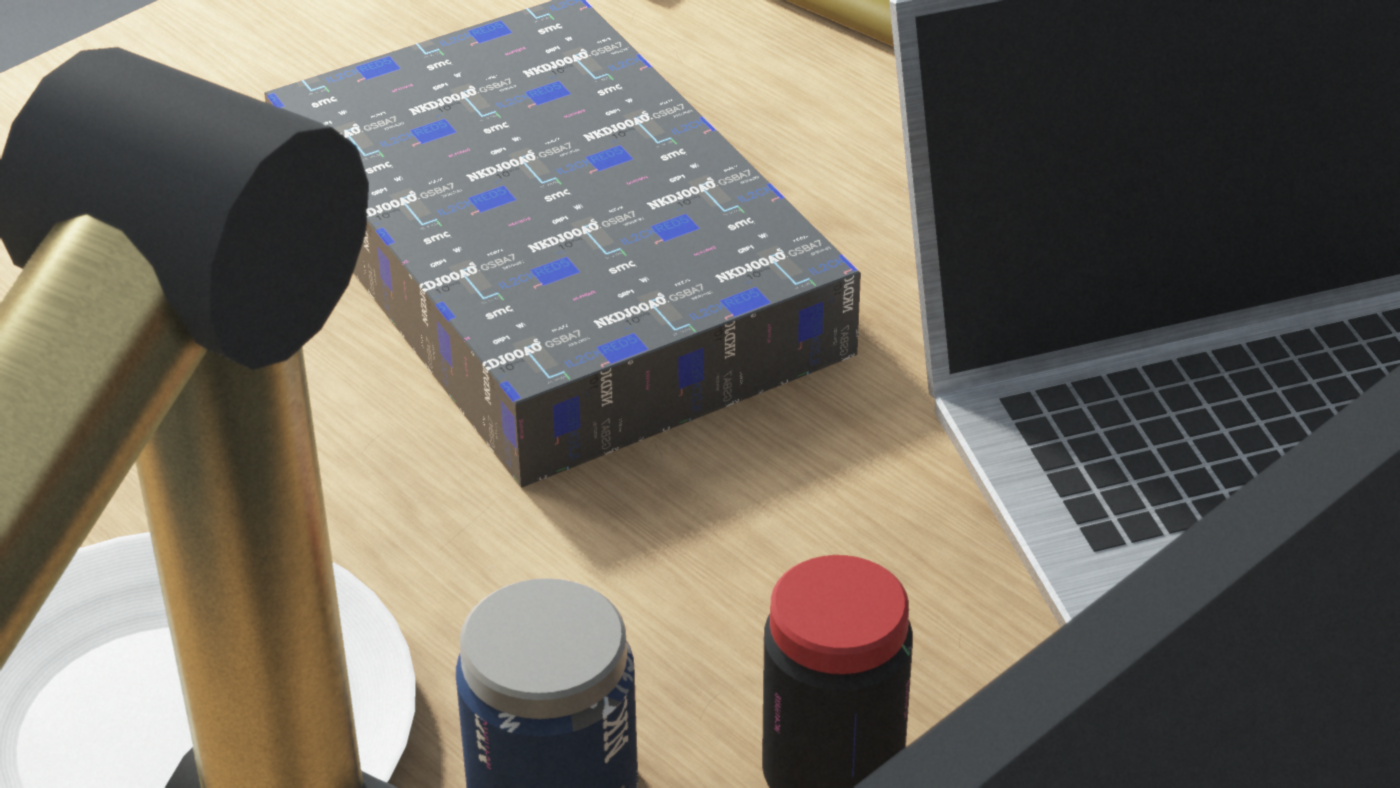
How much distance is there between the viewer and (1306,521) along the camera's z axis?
2.240 ft

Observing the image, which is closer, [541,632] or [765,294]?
[541,632]

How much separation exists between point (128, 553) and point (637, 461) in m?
0.244

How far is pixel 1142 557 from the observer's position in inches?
47.88

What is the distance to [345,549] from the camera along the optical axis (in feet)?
4.068

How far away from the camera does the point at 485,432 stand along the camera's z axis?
50.71 inches

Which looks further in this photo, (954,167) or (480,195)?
(480,195)

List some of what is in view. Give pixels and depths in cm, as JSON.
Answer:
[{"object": "box", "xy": [575, 238], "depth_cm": 132.6}]

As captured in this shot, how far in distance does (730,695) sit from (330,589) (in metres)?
0.334

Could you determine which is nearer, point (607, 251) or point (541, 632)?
point (541, 632)

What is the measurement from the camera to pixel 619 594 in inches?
47.91

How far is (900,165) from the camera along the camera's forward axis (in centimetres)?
146.2

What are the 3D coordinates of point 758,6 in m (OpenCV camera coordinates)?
(0.035, -0.230, 1.582)

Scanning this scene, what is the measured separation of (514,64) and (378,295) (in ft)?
0.530

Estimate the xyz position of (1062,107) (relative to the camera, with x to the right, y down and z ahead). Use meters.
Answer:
(0.174, -0.137, 1.273)

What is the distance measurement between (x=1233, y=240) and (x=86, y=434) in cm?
74.2

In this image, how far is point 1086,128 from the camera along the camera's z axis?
128.0 cm

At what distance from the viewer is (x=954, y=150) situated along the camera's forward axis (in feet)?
4.147
